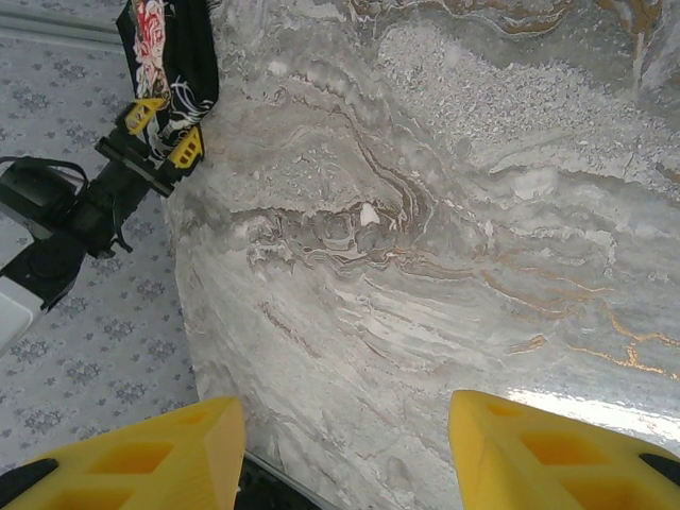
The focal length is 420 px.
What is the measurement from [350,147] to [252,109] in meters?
0.163

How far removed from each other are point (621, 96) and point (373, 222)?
0.177 meters

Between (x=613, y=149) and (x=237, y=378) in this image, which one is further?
(x=237, y=378)

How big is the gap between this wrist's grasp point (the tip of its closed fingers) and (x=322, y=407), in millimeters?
351

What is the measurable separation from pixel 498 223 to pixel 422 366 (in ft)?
0.406

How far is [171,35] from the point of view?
48.0cm

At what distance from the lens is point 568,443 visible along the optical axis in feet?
0.231

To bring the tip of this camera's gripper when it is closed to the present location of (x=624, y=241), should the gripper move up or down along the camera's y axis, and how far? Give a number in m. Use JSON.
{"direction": "up", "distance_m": 0.042}

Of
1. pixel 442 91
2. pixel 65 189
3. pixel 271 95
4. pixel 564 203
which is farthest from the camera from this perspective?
pixel 65 189

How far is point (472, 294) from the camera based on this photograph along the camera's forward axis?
263 millimetres

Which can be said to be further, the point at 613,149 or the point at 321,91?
the point at 321,91

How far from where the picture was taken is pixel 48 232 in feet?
1.460

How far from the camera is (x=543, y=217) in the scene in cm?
22.0

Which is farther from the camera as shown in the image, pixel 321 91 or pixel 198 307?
pixel 198 307

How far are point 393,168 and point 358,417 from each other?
226mm

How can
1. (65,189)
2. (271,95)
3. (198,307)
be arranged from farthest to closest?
(198,307) > (65,189) > (271,95)

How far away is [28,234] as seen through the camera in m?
0.662

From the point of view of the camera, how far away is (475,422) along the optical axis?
0.076m

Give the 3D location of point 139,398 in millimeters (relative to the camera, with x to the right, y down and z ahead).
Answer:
(-361, 257, 738)

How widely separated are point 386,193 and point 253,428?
0.418 metres

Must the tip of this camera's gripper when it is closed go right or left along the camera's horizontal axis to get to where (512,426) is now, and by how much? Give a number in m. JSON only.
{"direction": "right", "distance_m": 0.029}

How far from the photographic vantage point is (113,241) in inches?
19.94

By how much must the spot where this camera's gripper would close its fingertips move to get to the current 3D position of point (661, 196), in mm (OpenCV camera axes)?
(139, -61, 86)

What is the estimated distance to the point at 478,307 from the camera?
26.1 centimetres

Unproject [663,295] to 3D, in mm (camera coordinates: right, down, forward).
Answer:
(145, 18, 184)

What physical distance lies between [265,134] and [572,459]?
407 millimetres

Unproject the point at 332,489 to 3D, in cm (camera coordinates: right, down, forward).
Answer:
(-1.0, 24.6, 43.4)
